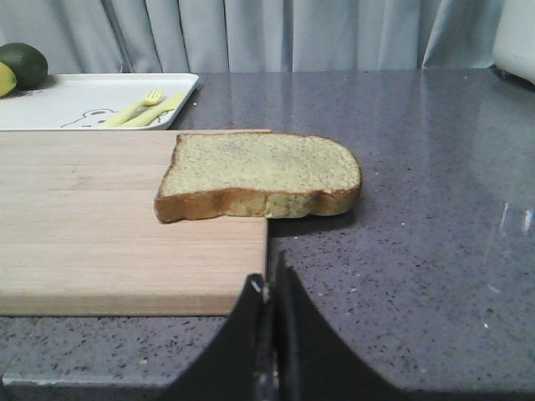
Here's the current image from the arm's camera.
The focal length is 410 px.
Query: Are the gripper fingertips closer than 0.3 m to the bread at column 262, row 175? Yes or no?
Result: yes
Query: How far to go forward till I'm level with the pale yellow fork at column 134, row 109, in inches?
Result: 15.9 in
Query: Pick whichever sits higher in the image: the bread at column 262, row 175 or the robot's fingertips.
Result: the bread at column 262, row 175
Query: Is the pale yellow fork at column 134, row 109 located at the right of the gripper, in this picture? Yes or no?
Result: no
